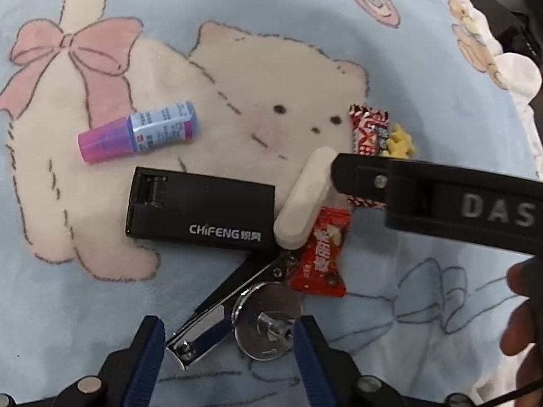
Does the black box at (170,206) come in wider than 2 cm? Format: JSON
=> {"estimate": true}
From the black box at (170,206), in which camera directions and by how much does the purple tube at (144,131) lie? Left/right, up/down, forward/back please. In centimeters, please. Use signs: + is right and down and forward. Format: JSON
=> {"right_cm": -1.2, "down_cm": -3.4, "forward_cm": -0.6}
